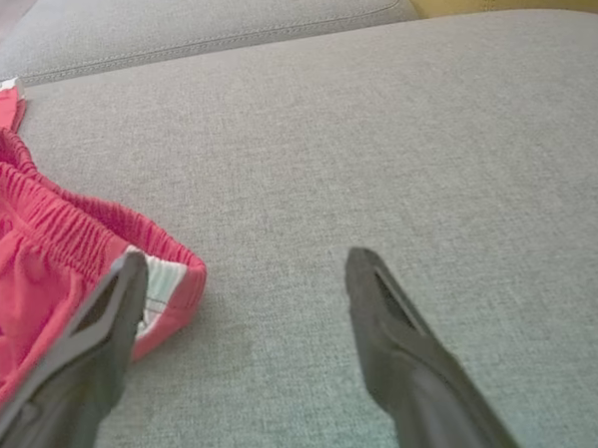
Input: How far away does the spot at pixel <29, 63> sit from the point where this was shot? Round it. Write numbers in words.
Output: Fifty-four centimetres
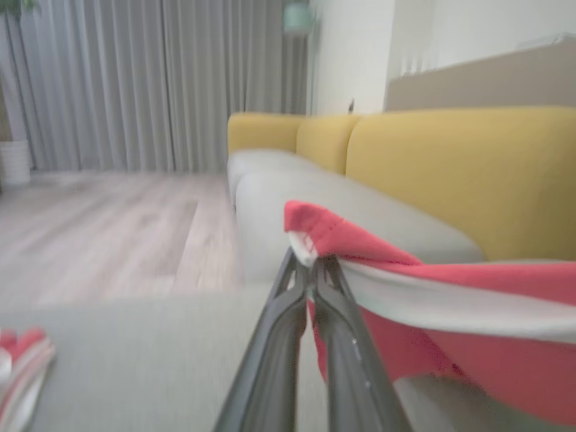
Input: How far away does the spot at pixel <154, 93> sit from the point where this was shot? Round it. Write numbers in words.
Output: Three hundred twenty-eight centimetres
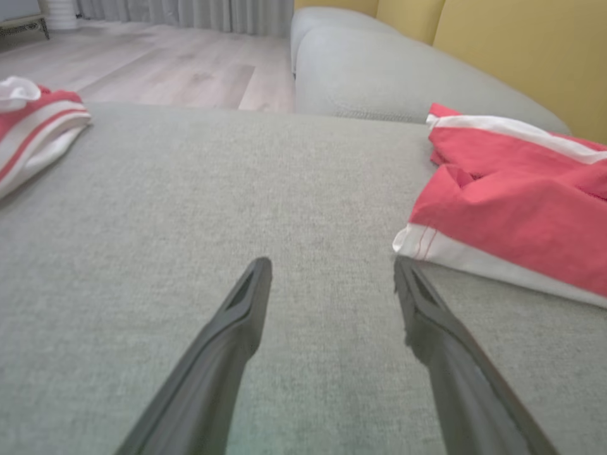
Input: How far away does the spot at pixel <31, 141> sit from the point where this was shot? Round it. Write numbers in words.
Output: Twenty-two centimetres
